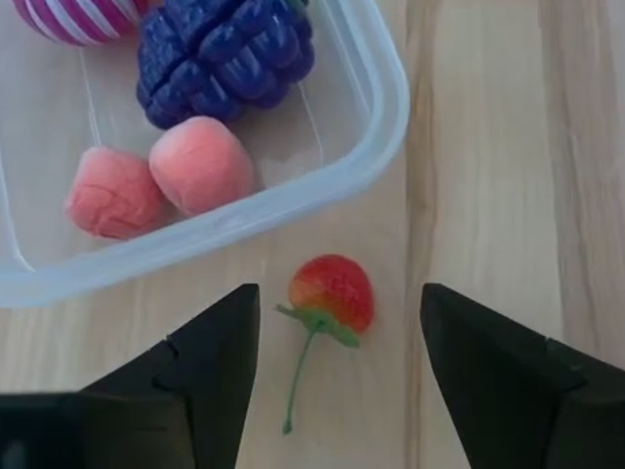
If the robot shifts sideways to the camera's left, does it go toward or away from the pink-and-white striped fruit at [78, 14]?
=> toward
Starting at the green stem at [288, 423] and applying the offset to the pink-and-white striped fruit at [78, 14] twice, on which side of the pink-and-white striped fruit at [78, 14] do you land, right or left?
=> left
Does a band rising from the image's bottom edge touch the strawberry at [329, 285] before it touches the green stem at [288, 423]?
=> no
